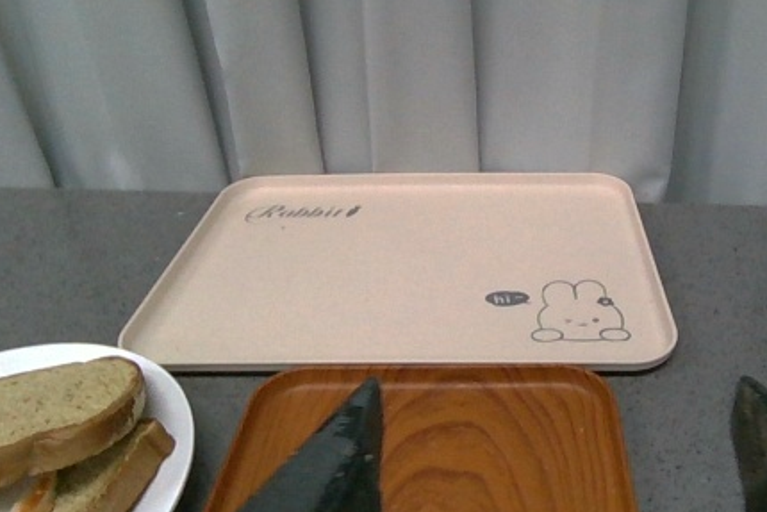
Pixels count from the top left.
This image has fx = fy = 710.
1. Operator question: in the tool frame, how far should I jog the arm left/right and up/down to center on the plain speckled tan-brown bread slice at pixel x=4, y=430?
Left: 228 millimetres / down: 168 millimetres
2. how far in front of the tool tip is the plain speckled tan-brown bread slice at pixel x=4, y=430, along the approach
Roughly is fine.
~156 millimetres
